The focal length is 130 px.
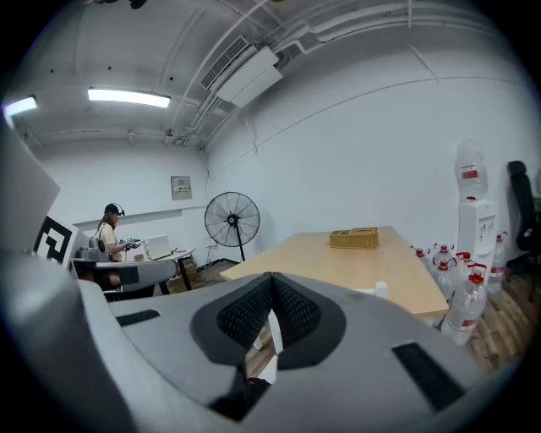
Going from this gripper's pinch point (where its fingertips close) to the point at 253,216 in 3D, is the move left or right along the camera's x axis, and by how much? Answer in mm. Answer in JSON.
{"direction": "left", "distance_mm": 272}

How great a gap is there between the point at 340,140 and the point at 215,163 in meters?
2.659

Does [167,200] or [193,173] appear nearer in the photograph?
[167,200]

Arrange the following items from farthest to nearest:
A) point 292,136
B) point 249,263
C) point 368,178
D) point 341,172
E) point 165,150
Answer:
point 165,150, point 292,136, point 341,172, point 368,178, point 249,263

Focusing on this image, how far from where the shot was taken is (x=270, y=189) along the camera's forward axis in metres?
1.879

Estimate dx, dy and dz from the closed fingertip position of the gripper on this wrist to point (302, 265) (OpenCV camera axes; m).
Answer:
(0.170, 0.244, 0.560)

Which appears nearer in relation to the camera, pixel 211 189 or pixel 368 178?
pixel 368 178

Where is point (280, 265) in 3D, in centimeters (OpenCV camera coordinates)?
(4.4, 31.6, 71.8)

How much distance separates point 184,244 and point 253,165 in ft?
7.846

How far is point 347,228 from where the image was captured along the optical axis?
128.0cm

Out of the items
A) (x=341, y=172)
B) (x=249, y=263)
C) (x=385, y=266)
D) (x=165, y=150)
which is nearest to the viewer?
(x=385, y=266)

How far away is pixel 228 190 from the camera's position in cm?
256.2

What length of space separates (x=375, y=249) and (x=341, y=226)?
2.320ft

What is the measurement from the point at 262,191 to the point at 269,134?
90.1 cm

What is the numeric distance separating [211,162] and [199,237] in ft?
6.167

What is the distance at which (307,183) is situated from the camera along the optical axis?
151.4 cm

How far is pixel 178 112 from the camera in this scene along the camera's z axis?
6.001 ft

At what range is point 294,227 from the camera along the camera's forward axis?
170.0cm

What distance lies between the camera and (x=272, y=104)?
1666 mm

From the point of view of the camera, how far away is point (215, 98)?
1680 millimetres

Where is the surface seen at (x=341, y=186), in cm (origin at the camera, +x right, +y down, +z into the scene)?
(74.4, -27.7, 126.7)

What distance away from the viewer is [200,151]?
9.867 feet

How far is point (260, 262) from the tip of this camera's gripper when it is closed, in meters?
0.772

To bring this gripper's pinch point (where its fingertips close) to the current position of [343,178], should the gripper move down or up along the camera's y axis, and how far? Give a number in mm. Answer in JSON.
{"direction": "up", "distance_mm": 418}

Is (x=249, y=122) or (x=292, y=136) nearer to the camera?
(x=292, y=136)

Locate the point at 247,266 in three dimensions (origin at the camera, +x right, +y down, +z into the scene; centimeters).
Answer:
(-16.3, 35.1, 77.7)

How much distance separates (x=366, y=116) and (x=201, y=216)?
357.8 centimetres
